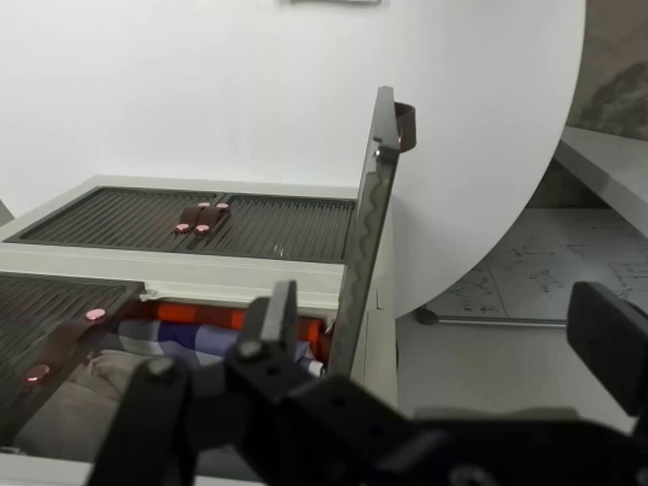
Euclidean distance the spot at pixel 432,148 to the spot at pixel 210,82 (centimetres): 33
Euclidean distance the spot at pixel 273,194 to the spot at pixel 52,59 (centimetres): 37
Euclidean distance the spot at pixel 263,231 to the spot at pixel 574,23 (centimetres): 47
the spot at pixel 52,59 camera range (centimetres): 73
